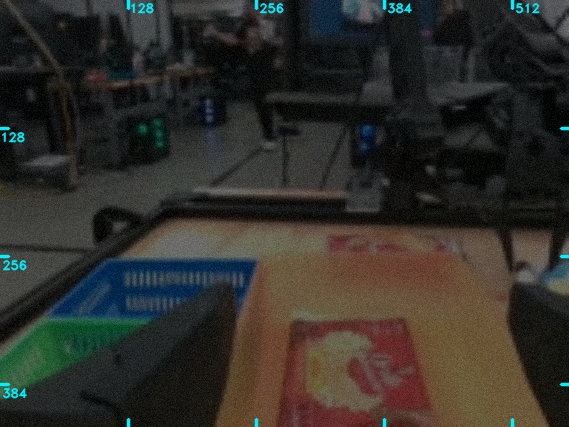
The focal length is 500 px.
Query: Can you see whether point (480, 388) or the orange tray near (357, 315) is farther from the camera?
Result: the orange tray near (357, 315)
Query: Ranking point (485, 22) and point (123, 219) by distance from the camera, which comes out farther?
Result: point (123, 219)
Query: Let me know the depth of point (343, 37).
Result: about 44.3 inches
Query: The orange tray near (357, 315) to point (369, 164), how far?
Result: about 13.0 inches
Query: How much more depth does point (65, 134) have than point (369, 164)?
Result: about 146.7 inches
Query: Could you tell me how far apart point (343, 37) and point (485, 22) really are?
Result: about 24.2 inches
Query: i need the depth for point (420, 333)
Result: about 17.6 inches
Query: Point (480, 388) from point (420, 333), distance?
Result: about 3.6 inches
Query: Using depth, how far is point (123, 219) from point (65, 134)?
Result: about 164.1 inches
